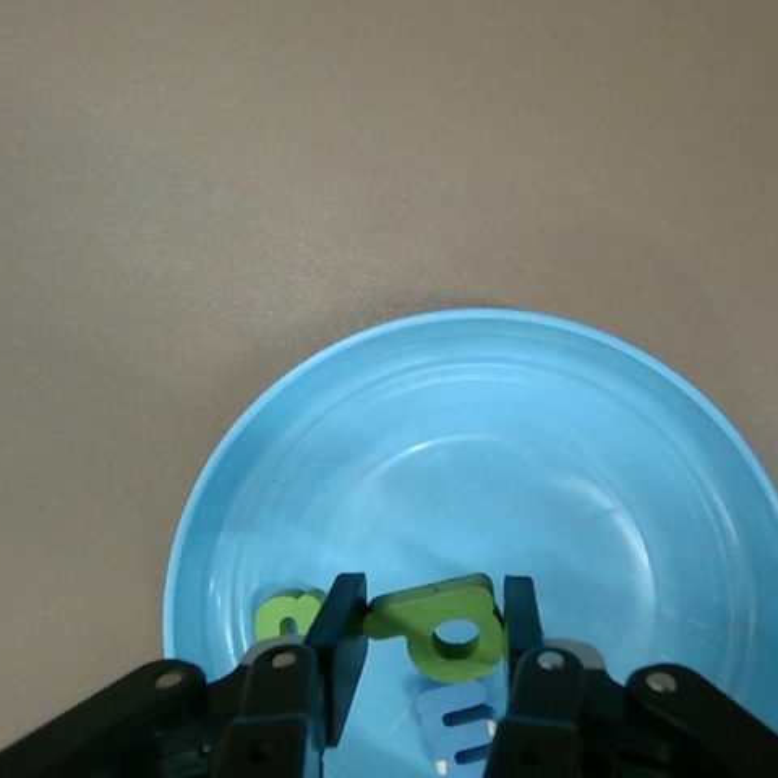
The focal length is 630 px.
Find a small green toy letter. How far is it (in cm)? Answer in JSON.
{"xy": [414, 615], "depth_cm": 15.7}
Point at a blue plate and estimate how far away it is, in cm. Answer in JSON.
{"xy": [446, 444], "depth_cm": 21.4}
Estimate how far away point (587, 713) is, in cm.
10.7
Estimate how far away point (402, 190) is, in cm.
21.8
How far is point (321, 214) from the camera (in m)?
0.219
